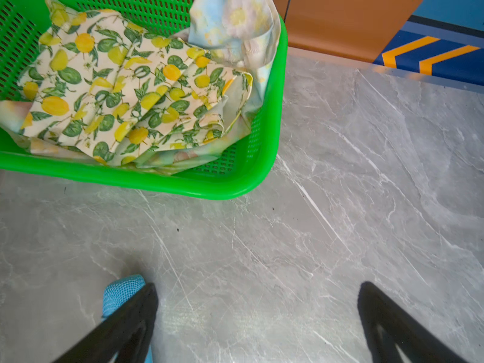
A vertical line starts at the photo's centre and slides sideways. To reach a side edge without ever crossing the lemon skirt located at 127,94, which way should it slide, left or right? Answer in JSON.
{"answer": "right"}
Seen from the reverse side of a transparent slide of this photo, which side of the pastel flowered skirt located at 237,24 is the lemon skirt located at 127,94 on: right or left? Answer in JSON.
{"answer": "right"}
